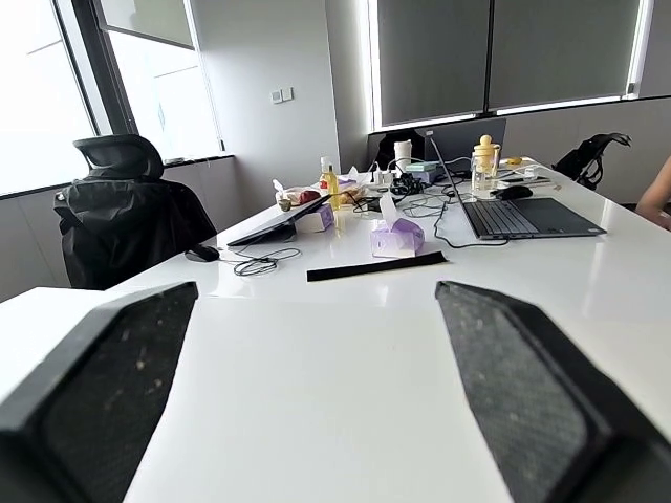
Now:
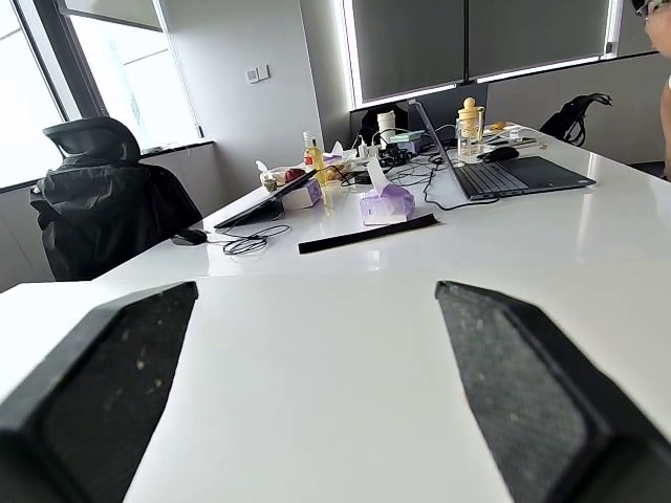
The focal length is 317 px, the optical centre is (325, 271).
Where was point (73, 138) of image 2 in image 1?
[101, 152]
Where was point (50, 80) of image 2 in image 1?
[84, 89]
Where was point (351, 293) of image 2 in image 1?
[354, 330]
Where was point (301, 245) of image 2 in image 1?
[310, 273]
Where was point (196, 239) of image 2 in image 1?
[209, 256]
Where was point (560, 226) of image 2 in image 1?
[568, 277]
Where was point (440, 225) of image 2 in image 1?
[448, 264]
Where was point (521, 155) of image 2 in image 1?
[534, 195]
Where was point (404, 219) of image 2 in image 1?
[412, 254]
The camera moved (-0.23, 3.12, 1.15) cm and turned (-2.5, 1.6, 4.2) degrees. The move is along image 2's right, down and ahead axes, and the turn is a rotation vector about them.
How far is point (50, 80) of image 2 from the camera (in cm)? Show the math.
Match in image 1: (84, 89)
Lens distortion: small
With the camera's turn undone = (84, 89) rotated by (2.5, -1.6, -4.2) degrees = (49, 85)
Parallax in y = 85 − 80 = 5 px, too small to triangulate
Depth by eye ≈ 163.7 cm
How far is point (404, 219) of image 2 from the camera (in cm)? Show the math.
Match in image 1: (412, 254)
Lens distortion: small
With the camera's turn undone = (412, 254) rotated by (2.5, -1.6, -4.2) degrees = (401, 234)
Parallax in y = 234 − 219 = 15 px
Pixels from centre = 234 − 271 = -37 px
Depth = (focal length × move down − pixels from centre × move ahead) ÷ parallax = (317 × 3.12 − (-37) × 1.15) ÷ 15 = (989.04 − (-42.55)) ÷ 15 = 1031.59 ÷ 15 = 68.8 cm
